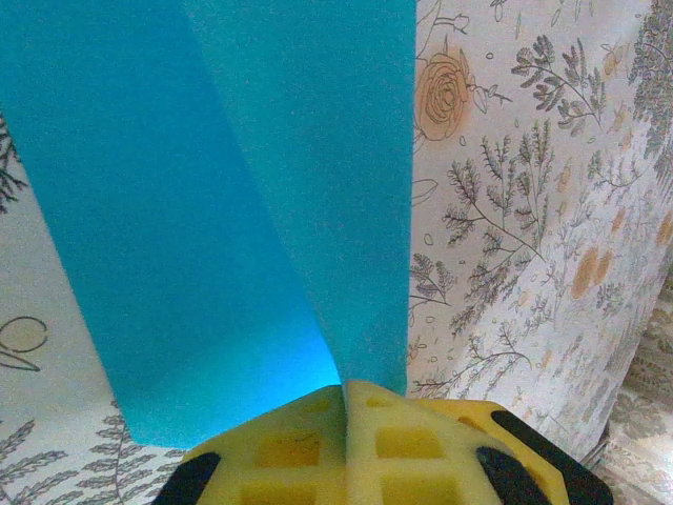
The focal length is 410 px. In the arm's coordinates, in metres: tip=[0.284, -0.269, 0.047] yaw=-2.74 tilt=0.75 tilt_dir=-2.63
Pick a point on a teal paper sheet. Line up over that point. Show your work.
Teal paper sheet: at (216, 149)
Where the gripper would land: (279, 351)
Error right in the image ≈ -0.010 m
Error up in the image ≈ 0.055 m
Image right, in the arm's axes = (cos(yaw), sin(yaw)) = (cos(-2.74), sin(-2.74)) = (-0.920, -0.391)
Image up, in the arm's axes = (-sin(yaw), cos(yaw)) = (0.391, -0.920)
Move = error right × image right + error up × image up = -0.010 × (-0.920, -0.391) + 0.055 × (0.391, -0.920) = (0.031, -0.047) m
Target = tip + move = (0.284, -0.269) + (0.031, -0.047) = (0.315, -0.316) m
Length of the move = √(0.031² + (-0.047)²) = 0.056 m
Lined up already (within 0.02 m)? 0.056 ≥ 0.02, so no
